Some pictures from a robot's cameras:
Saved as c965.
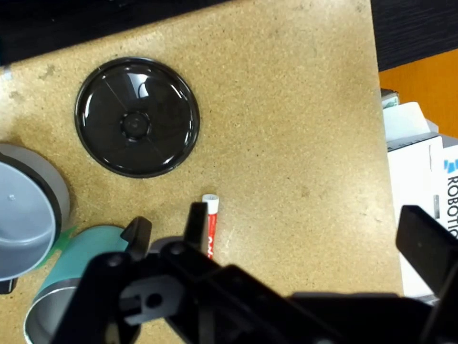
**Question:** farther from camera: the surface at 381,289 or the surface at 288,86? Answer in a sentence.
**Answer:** I'd go with the surface at 381,289.

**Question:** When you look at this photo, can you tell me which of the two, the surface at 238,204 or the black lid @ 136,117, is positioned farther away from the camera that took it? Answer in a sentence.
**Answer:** The surface at 238,204 sits farther back.

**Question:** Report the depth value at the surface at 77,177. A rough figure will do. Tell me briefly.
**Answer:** 378 mm.

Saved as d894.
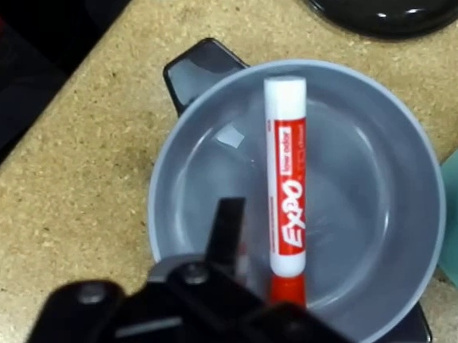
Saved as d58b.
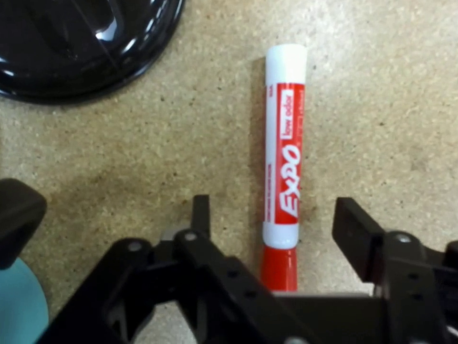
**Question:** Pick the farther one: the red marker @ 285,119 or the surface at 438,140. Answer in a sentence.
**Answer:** The surface at 438,140 sits farther back.

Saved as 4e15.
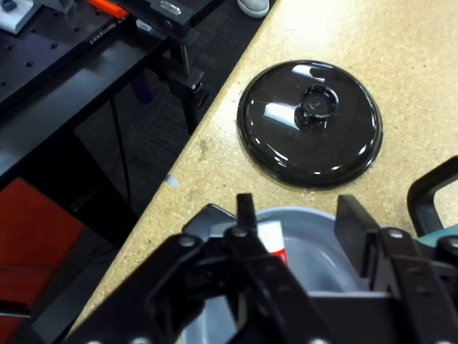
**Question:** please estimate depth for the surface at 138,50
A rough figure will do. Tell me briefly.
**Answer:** Approximately 306 mm.

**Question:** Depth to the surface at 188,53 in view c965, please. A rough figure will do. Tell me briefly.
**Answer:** Roughly 347 mm.

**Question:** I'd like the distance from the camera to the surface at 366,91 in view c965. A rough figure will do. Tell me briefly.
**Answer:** Somewhere near 377 mm.

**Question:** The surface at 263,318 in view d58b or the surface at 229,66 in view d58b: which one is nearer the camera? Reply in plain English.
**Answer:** The surface at 263,318 in view d58b, by the look of it.

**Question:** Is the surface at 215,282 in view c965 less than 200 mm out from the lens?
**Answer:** yes

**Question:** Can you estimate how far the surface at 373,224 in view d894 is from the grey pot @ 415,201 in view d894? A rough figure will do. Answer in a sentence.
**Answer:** It's about 28 mm.

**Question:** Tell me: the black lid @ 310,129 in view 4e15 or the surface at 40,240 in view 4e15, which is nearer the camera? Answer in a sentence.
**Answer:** The black lid @ 310,129 in view 4e15 is closest.

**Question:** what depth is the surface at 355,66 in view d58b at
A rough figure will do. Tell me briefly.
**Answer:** 183 mm.

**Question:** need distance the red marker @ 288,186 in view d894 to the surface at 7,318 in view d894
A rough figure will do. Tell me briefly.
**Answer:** Best guess: 149 mm.

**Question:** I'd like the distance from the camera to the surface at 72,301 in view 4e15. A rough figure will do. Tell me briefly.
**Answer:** Around 876 mm.

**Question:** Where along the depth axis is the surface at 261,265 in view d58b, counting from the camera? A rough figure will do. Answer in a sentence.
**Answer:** The camera is 179 mm from the surface at 261,265 in view d58b.

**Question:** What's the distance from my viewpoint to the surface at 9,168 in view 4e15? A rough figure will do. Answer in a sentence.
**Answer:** It's 263 mm away.

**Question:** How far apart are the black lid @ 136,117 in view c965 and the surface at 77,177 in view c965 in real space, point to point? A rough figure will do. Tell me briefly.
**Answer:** approx 99 mm

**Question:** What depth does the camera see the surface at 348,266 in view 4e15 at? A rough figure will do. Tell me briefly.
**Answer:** Close to 241 mm.

